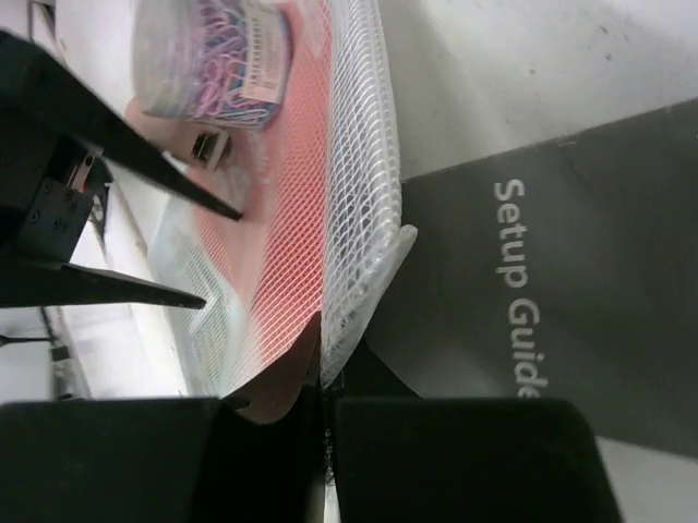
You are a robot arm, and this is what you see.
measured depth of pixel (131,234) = 43 cm
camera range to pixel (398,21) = 16 cm
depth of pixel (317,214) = 19 cm
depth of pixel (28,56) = 15 cm
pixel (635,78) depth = 11 cm
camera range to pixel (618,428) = 11 cm
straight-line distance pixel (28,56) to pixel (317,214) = 12 cm
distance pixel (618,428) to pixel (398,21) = 15 cm
